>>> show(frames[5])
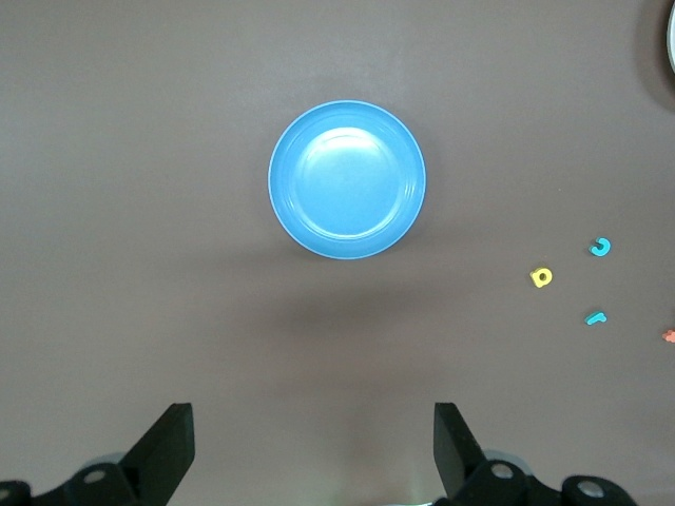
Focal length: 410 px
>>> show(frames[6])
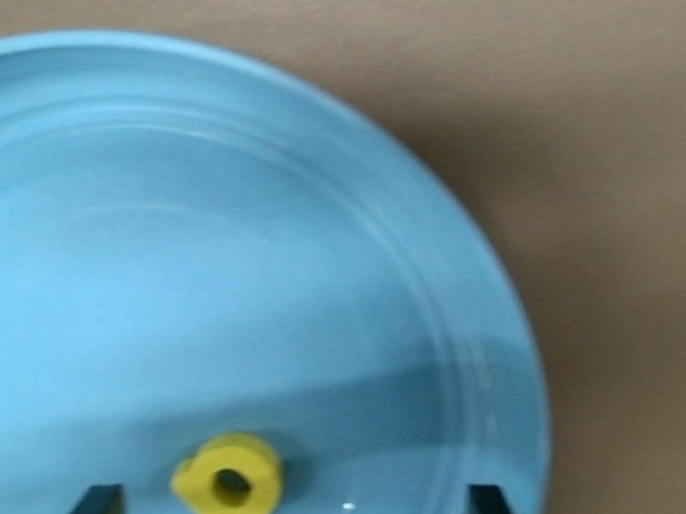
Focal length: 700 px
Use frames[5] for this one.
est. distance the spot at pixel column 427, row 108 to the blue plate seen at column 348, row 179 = 134 millimetres
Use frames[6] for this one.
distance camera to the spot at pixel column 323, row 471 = 186 millimetres
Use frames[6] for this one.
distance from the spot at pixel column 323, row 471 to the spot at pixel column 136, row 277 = 70 millimetres
